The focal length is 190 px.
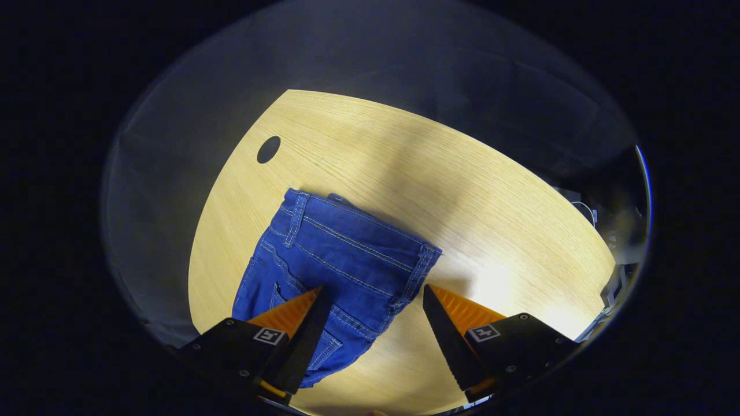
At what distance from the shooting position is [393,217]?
0.178 m

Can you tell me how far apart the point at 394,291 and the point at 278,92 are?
0.472 meters

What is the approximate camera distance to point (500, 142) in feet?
1.727

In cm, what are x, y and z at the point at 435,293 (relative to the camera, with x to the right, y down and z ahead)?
(4.7, 6.8, 12.0)

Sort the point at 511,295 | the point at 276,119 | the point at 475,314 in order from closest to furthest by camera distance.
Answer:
the point at 475,314 < the point at 511,295 < the point at 276,119

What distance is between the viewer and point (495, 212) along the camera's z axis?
15.0cm

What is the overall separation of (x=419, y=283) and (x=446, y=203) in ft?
0.286

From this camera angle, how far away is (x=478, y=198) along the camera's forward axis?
0.517ft

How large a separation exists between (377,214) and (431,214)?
0.052m

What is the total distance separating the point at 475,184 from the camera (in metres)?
0.161

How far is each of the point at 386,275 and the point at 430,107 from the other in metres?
0.564

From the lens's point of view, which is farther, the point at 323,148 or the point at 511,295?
the point at 323,148

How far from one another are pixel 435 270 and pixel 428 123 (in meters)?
0.184

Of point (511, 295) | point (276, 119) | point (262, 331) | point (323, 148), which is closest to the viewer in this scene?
point (262, 331)

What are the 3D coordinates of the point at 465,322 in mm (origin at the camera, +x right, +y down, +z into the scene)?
(52, 70, 77)

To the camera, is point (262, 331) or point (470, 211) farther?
point (470, 211)

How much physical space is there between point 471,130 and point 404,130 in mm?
522

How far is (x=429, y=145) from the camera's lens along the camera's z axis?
184 millimetres

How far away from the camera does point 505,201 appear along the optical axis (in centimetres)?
14.8

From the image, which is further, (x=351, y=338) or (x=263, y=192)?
(x=263, y=192)

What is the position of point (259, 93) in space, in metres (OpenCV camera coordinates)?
(-0.235, -0.283, 0.257)

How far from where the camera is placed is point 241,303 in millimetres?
185

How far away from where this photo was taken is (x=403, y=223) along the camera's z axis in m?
0.174
